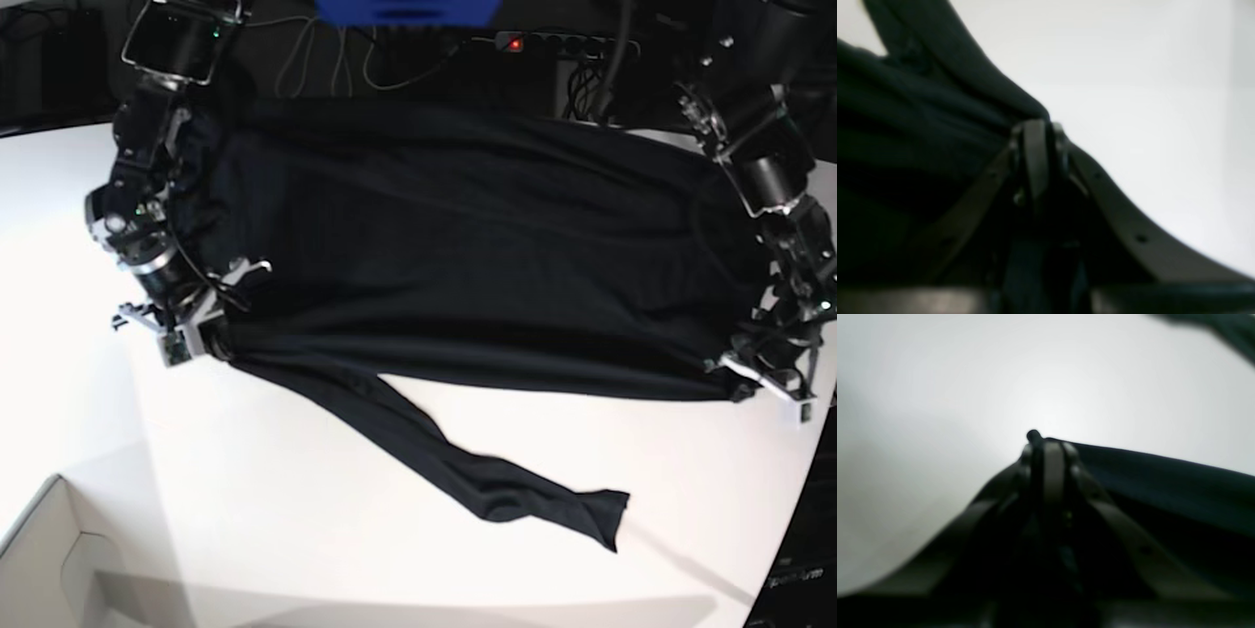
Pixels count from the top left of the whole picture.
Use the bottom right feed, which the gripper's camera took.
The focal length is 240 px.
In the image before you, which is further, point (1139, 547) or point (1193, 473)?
point (1193, 473)

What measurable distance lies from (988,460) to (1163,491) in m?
0.132

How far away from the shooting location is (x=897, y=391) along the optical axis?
0.176 metres

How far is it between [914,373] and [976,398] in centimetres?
5.1

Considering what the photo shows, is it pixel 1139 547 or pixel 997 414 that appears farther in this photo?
pixel 997 414

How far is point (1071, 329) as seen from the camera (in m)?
0.209

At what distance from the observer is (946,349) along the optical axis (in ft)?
0.619

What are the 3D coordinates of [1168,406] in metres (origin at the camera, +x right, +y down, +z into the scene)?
(0.105, -0.055, 0.205)

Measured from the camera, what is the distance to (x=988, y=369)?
0.190 metres

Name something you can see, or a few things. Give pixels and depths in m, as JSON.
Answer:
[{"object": "t-shirt", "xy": [1195, 489], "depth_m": 0.179}, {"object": "table", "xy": [890, 422], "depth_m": 0.170}]

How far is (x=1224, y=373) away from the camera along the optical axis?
221 millimetres

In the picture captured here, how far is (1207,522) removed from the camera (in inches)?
6.90

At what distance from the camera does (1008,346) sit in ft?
0.646

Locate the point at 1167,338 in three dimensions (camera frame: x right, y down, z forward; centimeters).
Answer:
(11.3, -12.3, 22.1)

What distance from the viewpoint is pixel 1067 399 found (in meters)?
0.194

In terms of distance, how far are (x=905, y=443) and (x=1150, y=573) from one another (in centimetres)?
17.5

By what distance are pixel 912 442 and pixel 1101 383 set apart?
0.156 metres

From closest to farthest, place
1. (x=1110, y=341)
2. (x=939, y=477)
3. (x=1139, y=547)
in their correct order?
(x=1139, y=547)
(x=939, y=477)
(x=1110, y=341)
